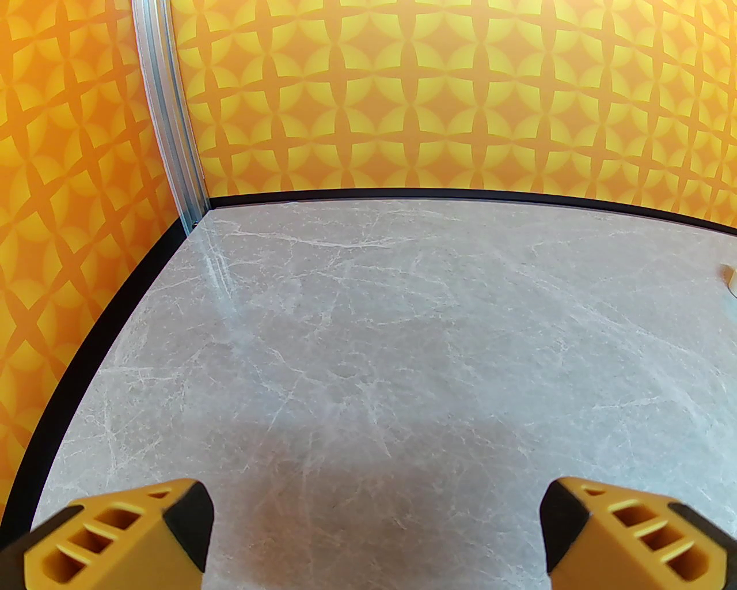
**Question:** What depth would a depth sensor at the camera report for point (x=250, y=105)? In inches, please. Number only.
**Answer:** 15.2

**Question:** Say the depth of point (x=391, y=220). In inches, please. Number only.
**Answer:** 14.7

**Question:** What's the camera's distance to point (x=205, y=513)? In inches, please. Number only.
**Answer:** 3.4

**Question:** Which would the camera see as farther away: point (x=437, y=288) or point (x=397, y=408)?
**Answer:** point (x=437, y=288)

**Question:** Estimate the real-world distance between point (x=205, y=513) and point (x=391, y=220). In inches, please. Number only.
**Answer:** 12.8

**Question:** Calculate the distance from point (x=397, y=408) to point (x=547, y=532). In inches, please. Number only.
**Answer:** 5.5

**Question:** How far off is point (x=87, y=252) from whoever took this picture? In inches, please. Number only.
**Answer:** 11.6

